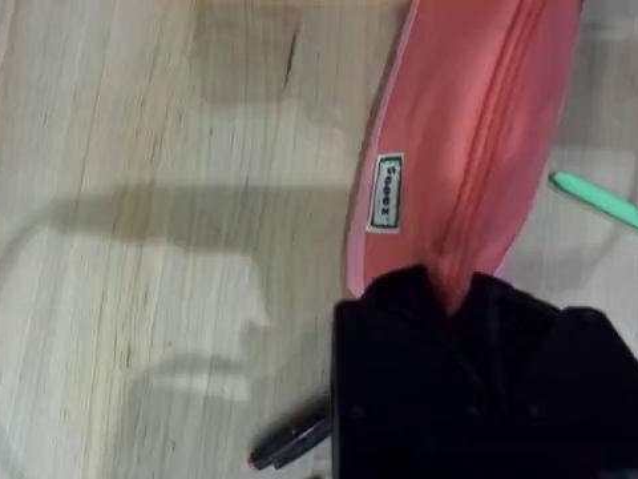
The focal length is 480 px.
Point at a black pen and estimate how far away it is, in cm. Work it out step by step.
Pixel: (291, 441)
Edge pixels: (283, 425), (302, 454)
Apparent span = √((302 - 283)² + (454 - 425)²) = 35 px
True span ≈ 1.7 cm
Depth = focal length · true span / apparent span = 480 · 1.7 / 35 = 23.3 cm
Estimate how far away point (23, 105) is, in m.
0.239
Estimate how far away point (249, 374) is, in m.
0.250
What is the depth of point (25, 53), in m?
0.240
